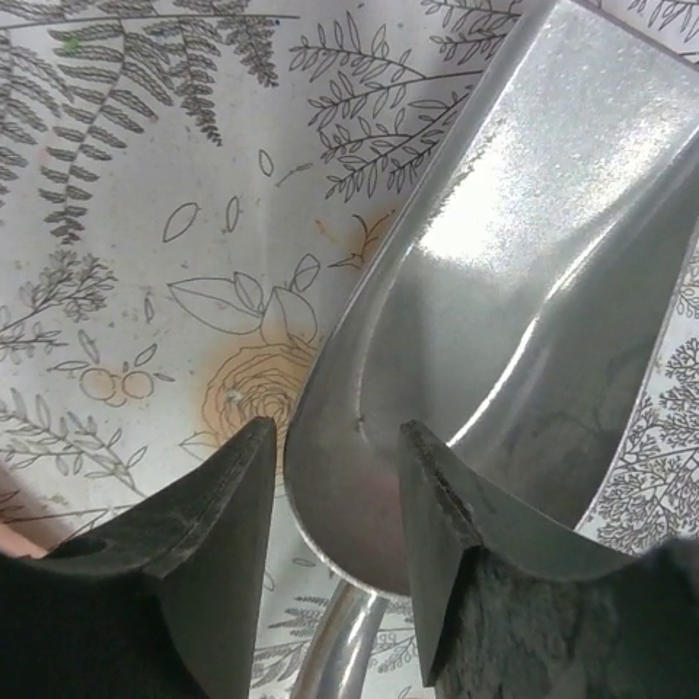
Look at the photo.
Q1. How far away from the fingertips is the scoop? I need it in centimetres. Number only.
A1. 5

